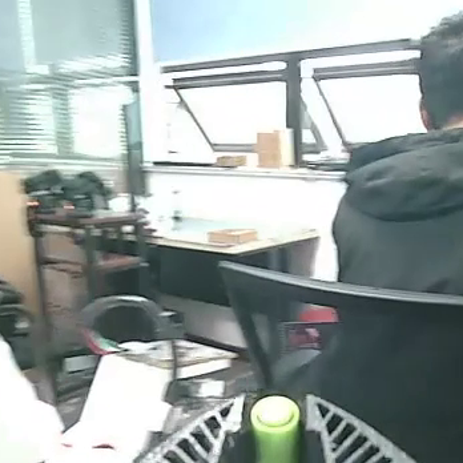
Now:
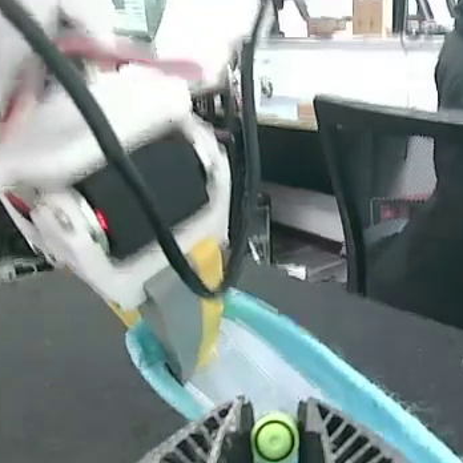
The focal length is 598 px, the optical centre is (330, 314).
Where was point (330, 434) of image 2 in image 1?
on the gripper
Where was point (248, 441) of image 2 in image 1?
on the gripper
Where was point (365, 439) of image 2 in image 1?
on the gripper
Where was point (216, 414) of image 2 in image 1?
on the gripper
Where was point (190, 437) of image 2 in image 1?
on the gripper
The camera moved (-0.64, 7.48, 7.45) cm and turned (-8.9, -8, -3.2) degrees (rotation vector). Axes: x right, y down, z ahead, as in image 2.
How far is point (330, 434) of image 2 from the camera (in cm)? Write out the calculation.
Match in image 1: it moves with the camera, so can't triangulate
Depth: about 12.9 cm
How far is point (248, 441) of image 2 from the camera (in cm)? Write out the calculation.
Match in image 1: it moves with the camera, so can't triangulate
Depth: about 13.0 cm
